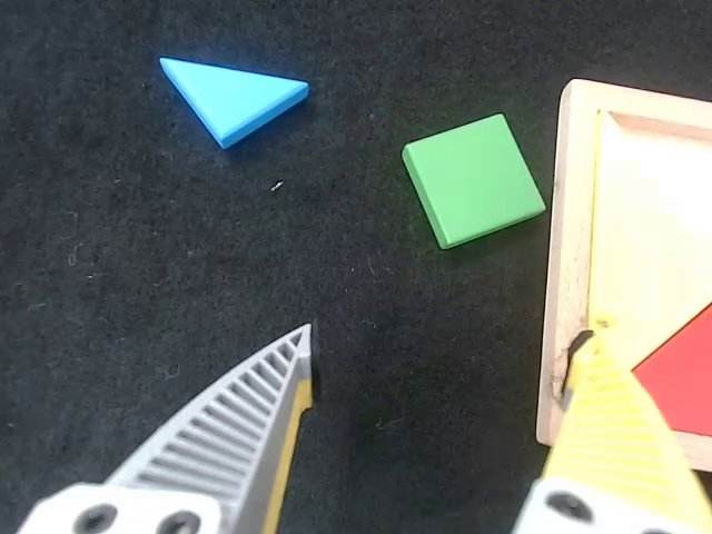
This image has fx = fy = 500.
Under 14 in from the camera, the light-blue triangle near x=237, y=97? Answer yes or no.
yes
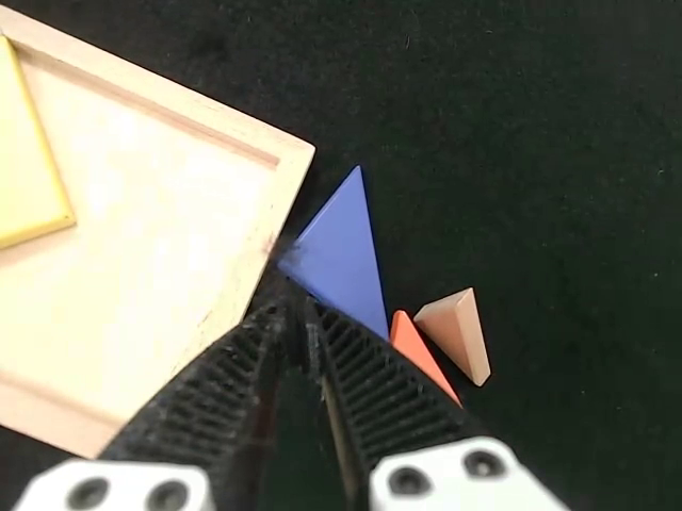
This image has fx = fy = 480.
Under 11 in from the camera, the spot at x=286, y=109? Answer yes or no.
yes
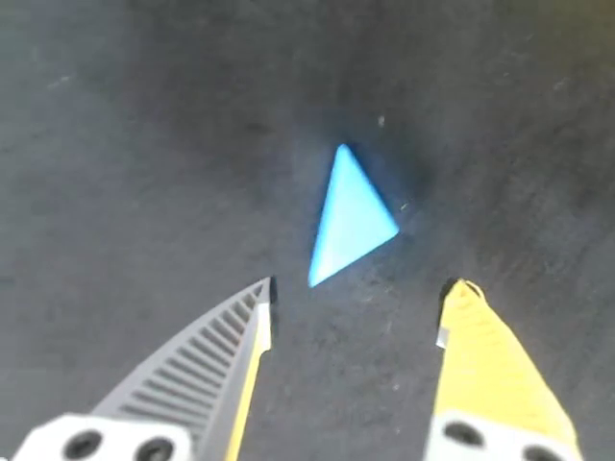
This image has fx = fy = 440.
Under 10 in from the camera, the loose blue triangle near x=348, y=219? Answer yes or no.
yes
